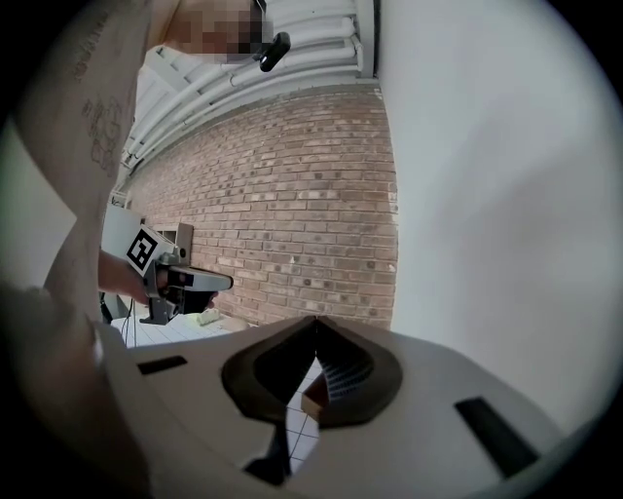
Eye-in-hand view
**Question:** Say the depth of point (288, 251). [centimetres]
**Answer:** 78.5 cm

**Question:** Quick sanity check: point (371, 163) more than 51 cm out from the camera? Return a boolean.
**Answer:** True

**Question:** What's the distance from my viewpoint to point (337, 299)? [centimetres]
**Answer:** 71.3 cm

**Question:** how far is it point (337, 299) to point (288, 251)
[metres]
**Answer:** 0.357 m

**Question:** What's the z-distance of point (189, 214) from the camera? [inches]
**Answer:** 39.7 in

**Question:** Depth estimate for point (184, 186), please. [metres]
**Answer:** 1.069 m

